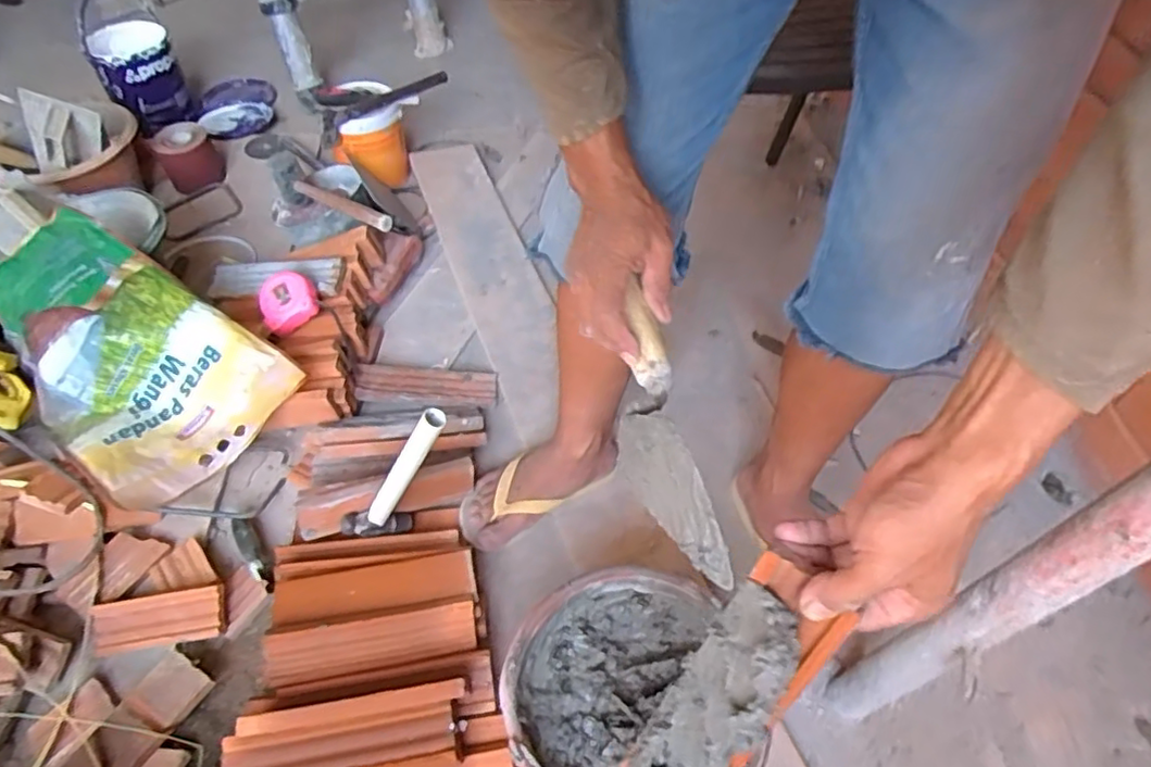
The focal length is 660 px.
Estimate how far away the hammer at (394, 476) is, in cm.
78.0
